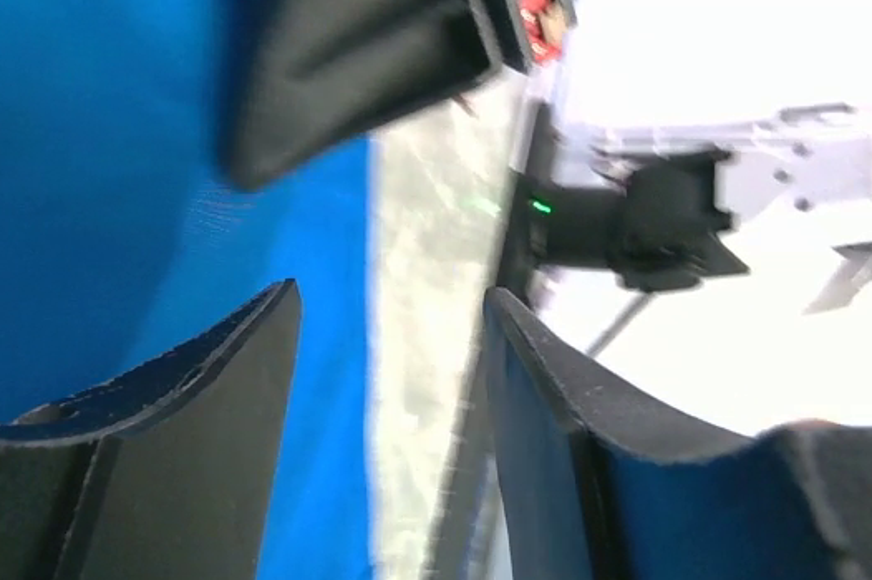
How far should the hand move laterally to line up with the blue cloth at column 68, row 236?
Roughly 69 mm to the left.
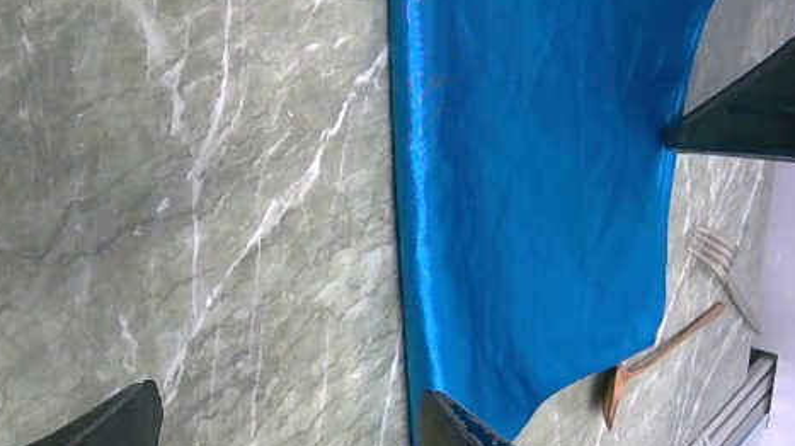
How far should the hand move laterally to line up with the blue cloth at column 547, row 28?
Roughly 108 mm to the right.
